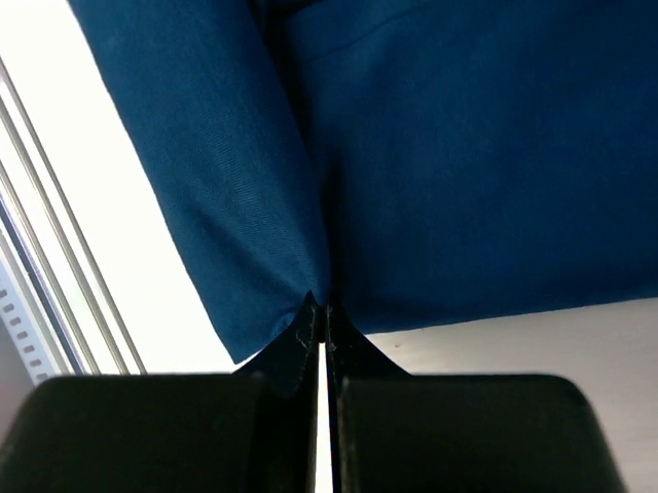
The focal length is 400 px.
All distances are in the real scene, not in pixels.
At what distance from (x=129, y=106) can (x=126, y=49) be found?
0.02 meters

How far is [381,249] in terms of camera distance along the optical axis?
14.6 centimetres

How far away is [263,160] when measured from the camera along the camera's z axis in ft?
0.44

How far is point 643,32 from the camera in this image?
10.0 centimetres

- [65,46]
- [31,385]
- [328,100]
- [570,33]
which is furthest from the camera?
[31,385]

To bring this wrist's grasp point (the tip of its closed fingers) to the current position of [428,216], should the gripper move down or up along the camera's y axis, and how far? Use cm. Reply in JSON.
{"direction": "up", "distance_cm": 3.1}

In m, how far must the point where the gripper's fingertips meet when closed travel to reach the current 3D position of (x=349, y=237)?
0.03

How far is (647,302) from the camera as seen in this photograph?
11.5 cm

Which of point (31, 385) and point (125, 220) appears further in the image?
point (31, 385)

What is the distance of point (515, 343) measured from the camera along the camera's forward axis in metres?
0.14

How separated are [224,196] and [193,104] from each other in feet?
0.11

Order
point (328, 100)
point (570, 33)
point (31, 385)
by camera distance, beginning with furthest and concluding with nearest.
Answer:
point (31, 385) → point (328, 100) → point (570, 33)

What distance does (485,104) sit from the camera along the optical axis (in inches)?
4.73

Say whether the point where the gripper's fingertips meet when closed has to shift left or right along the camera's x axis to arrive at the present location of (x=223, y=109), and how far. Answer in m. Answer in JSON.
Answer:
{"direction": "left", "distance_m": 0.033}

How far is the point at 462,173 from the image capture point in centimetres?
12.8

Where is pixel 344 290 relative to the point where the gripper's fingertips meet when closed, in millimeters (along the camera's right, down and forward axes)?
(9, -4, 6)

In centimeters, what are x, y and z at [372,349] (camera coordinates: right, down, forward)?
(1.1, 2.4, 9.5)

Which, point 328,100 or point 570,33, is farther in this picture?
point 328,100

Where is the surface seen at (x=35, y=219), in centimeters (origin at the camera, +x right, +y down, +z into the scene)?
(-18.1, -1.8, 24.7)

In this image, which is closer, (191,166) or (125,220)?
(191,166)

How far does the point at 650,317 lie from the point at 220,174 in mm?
143

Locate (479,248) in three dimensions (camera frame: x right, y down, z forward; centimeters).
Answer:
(5.0, 0.0, 13.1)

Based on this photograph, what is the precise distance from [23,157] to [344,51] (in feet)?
0.70

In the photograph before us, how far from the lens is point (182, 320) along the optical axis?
21.0cm

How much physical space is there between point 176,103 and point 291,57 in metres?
0.04

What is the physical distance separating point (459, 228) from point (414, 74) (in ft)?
0.17

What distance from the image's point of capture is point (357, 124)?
0.14 m
